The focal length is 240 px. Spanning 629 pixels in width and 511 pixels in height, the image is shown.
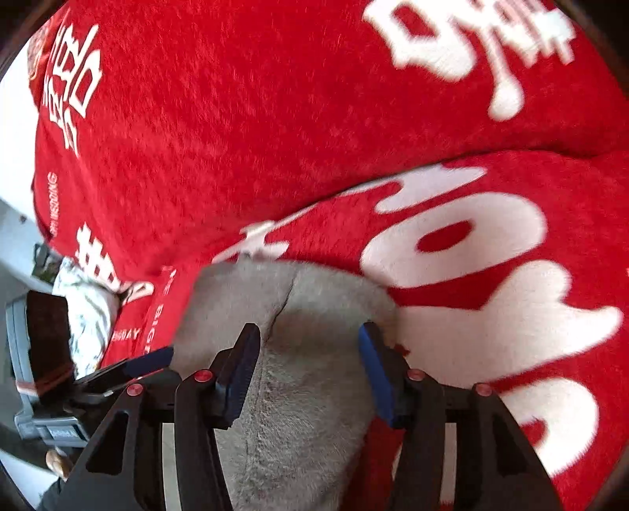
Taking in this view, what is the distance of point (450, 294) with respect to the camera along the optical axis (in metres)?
0.125

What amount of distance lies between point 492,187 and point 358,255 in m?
0.124

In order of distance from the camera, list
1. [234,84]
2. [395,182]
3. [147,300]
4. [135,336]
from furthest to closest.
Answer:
[147,300], [135,336], [395,182], [234,84]

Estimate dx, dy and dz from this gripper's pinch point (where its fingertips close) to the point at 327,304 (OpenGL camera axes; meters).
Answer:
(0.011, 0.012, -0.031)

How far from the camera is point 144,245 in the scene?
30.3 cm

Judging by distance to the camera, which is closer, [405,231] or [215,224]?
[405,231]

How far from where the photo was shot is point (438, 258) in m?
0.141

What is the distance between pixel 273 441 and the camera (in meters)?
0.113

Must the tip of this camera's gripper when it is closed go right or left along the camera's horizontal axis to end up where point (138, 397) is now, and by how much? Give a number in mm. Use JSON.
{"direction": "left", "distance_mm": 60}

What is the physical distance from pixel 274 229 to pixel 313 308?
133 millimetres

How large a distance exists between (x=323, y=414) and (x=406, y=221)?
0.475 feet

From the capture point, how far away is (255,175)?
18.6 cm

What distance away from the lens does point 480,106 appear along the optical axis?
0.103 meters

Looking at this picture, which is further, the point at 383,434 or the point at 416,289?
the point at 416,289

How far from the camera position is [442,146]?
0.147m

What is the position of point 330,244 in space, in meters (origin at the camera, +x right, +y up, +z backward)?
(0.018, 0.020, -0.206)

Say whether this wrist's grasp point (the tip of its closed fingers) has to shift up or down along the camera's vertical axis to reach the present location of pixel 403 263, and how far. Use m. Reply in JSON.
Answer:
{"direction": "up", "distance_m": 0.039}

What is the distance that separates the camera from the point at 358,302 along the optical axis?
0.150m

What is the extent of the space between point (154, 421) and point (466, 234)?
19.4 centimetres

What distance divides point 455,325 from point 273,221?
0.216 meters

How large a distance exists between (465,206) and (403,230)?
0.053 metres

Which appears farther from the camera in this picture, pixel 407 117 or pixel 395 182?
pixel 395 182

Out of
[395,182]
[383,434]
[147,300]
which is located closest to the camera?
[383,434]

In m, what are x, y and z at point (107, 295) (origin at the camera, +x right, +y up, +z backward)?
(-0.639, -0.089, -0.570)

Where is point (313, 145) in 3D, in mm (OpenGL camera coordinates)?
(3, 88, -159)

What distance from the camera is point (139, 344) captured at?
0.388m

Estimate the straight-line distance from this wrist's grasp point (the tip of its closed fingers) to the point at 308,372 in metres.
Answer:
0.027
